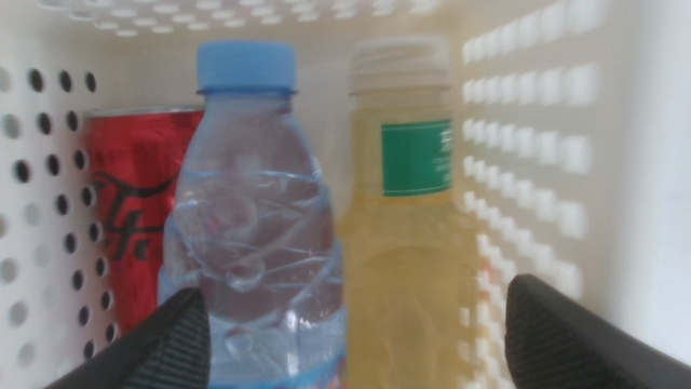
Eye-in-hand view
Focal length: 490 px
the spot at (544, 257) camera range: 14.6 cm
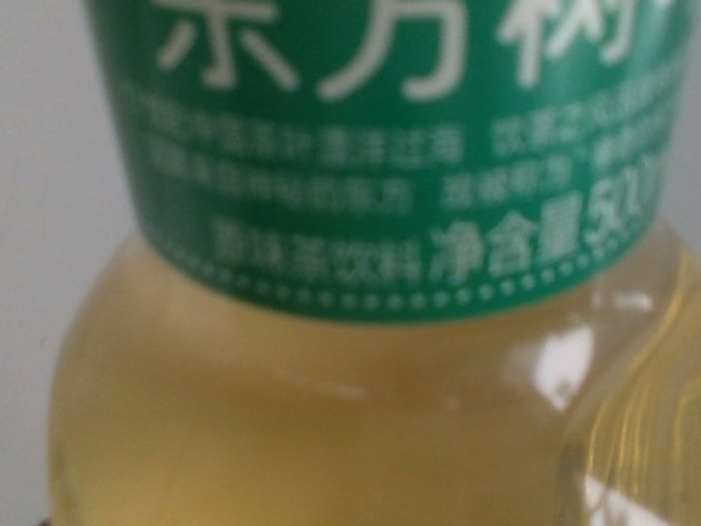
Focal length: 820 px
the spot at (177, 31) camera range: 35.9 cm
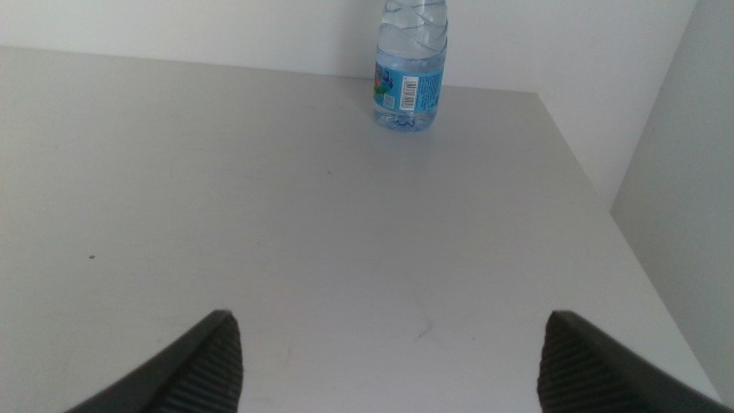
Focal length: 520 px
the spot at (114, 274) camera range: 33.3 cm
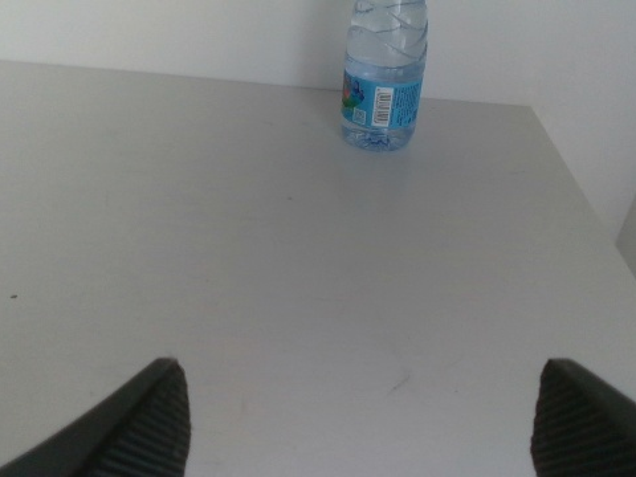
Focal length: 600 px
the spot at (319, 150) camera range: 52.3 cm
